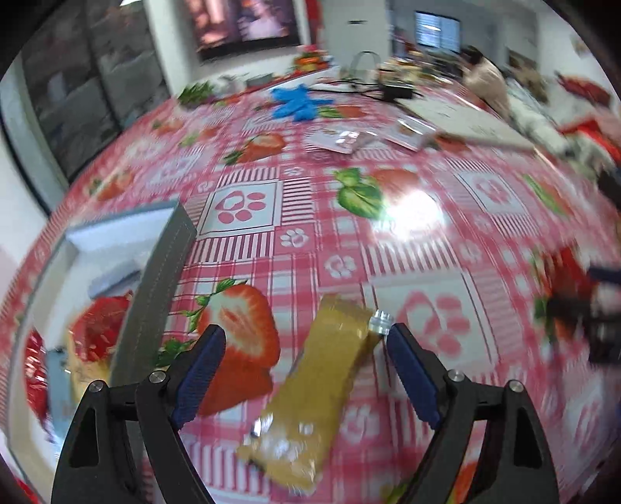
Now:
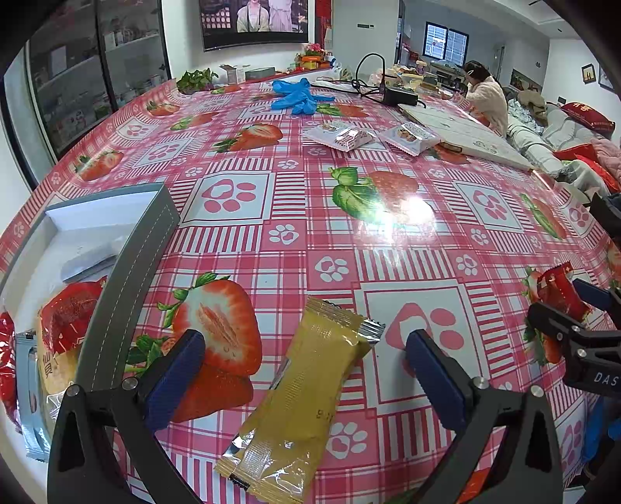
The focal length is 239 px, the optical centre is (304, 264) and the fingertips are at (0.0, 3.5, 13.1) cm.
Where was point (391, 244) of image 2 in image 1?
[395, 238]
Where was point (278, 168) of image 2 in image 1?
[284, 175]
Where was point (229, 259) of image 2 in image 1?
[246, 265]
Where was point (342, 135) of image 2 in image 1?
[344, 138]
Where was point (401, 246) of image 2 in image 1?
[405, 240]
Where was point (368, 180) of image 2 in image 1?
[371, 179]
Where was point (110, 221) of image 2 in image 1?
[130, 239]
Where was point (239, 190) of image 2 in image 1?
[250, 200]
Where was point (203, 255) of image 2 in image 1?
[221, 264]
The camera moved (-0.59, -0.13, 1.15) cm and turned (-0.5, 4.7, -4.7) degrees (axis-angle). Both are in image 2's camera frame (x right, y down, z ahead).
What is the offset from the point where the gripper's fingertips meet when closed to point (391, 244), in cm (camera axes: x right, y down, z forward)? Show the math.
In image 1: (395, 238)
Lens distortion: too large to triangulate
Depth by eye ≈ 15.2 cm
Right of the camera ≈ 5.8 cm
Down from the camera ≈ -1.4 cm
Offset = (right, down, depth) - fingertips = (5.8, -1.4, 15.2) - (0.0, 3.5, 13.1) = (5.8, -4.9, 2.1) cm
Between the fingers? no
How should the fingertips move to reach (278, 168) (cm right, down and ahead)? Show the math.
In image 1: (284, 175)
Lens distortion: small
Corrected for the turn = (284, 175) rotated by (0.5, -4.7, 4.7) degrees = (272, 170)
Parallax in x = 272 - 278 = -6 px, too small to triangulate
Depth by eye ≈ 21.0 cm
Right of the camera ≈ -2.5 cm
Down from the camera ≈ -9.1 cm
Offset = (right, down, depth) - fingertips = (-2.5, -9.1, 21.0) - (0.0, 3.5, 13.1) = (-2.5, -12.6, 7.9) cm
Between the fingers? no
